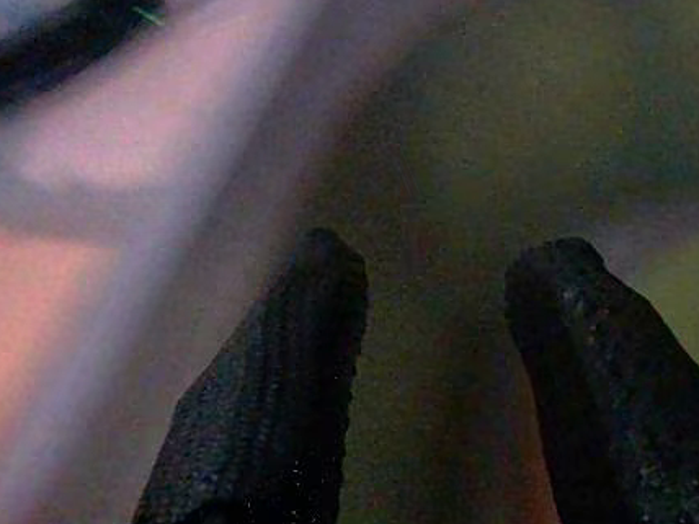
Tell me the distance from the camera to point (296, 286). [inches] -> Judging by eye, point (296, 286) is 3.3 inches from the camera.
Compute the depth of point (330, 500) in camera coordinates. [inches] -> Point (330, 500) is at a depth of 2.7 inches.
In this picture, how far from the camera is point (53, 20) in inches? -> In this image, the depth of point (53, 20) is roughly 15.3 inches.
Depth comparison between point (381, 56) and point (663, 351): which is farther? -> Out of point (381, 56) and point (663, 351), the one further from the camera is point (381, 56).
